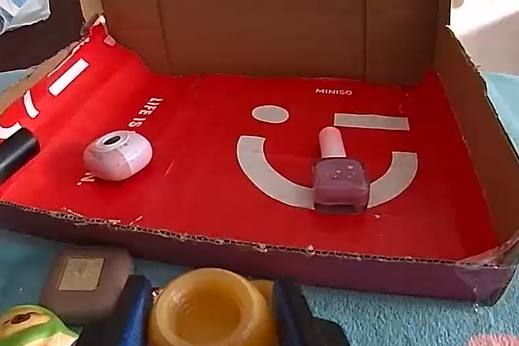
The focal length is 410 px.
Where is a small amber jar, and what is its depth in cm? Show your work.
Location: (211, 339)
Opposite edges: (148, 332), (275, 332)
Apparent size = 275 - 148 = 127 px
Real size ≈ 3.2 cm
Distance from the camera = focal length · real size / apparent size = 410 · 3.2 / 127 = 10.3 cm
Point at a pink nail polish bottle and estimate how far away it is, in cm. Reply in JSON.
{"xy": [341, 185], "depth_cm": 23.6}
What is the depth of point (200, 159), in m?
0.31
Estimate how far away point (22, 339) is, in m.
0.16
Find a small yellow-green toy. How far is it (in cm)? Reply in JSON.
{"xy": [26, 336], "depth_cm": 16.2}
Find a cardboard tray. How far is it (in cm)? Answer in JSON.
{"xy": [281, 14], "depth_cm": 36.8}
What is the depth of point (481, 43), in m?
1.19
